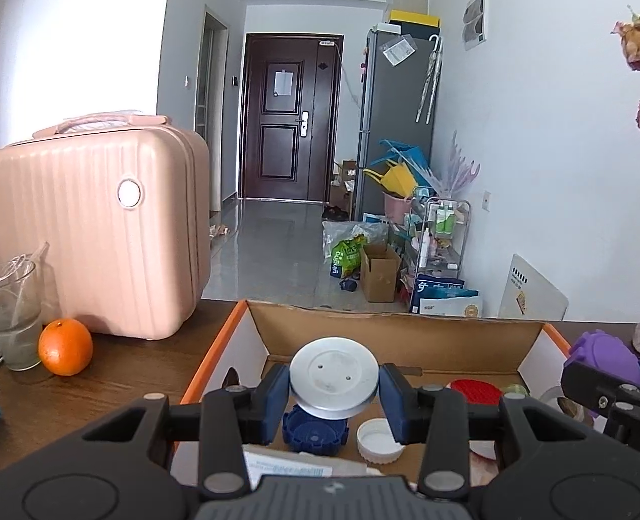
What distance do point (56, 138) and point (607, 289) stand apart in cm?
117.7

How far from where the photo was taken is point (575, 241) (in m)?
0.97

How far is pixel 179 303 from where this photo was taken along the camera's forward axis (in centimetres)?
38.4

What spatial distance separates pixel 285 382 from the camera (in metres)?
0.13

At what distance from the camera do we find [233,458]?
0.217 ft

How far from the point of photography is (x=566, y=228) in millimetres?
1027

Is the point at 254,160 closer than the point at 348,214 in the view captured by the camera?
No

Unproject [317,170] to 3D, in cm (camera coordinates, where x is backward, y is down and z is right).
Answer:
(-458.2, -110.6, -3.3)

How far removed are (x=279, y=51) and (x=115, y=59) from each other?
95.51 inches

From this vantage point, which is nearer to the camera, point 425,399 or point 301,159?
point 425,399

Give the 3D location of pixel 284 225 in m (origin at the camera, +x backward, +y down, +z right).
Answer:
(-3.740, -0.344, -0.348)

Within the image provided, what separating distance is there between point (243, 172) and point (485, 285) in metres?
3.66

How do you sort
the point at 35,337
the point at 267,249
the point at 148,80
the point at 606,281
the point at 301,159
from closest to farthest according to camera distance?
the point at 35,337
the point at 606,281
the point at 148,80
the point at 267,249
the point at 301,159

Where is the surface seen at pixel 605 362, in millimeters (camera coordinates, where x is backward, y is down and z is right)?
(-143, 49, 142)

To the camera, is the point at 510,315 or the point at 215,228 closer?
the point at 510,315

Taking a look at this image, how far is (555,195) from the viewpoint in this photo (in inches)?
42.92

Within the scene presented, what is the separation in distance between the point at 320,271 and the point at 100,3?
2701mm

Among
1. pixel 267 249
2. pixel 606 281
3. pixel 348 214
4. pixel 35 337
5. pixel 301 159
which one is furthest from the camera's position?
pixel 301 159

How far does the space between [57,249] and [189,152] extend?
0.18 meters

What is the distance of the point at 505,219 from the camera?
1.47m

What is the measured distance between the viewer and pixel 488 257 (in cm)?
163.8

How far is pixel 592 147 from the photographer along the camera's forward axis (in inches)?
34.41

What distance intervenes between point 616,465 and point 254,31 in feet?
16.06
